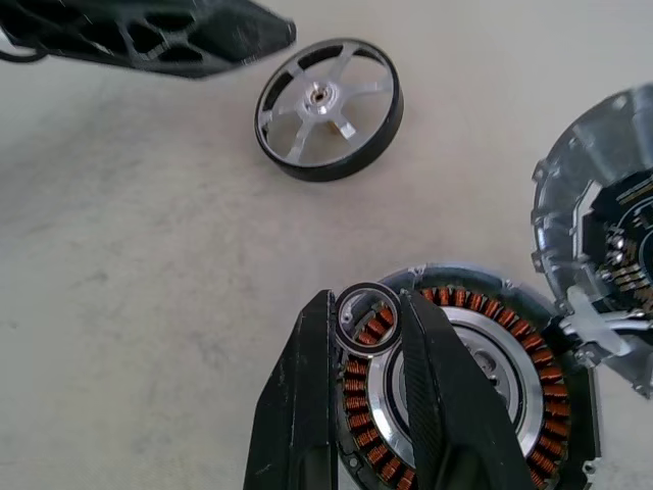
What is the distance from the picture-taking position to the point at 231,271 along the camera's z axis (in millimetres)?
180

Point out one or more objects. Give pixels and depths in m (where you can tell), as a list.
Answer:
- motor housing (524,386): 0.116 m
- spoked rotor (330,108): 0.206 m
- small metal ring (368,316)

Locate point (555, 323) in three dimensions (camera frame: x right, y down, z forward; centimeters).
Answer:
(7.0, 2.4, 12.0)

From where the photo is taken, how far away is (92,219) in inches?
8.34

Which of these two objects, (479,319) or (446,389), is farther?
(479,319)

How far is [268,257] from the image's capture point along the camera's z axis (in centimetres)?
18.1

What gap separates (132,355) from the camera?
6.62 inches

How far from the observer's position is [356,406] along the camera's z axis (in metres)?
0.115

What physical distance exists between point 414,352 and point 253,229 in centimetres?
12.4

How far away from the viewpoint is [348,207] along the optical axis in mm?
187

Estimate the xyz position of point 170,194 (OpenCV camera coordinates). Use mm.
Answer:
(-78, -25, 209)

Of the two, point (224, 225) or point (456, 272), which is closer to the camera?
point (456, 272)

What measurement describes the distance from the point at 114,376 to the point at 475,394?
5.95 inches

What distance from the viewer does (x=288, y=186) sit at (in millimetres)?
199

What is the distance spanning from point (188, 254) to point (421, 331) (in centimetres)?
13.7

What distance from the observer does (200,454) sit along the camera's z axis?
14.2 cm

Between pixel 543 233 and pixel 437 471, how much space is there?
3.13 inches

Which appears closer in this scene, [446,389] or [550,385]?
[446,389]
